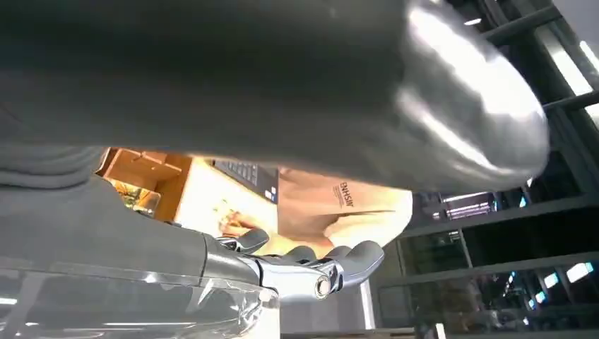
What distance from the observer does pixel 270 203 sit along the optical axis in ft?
2.919
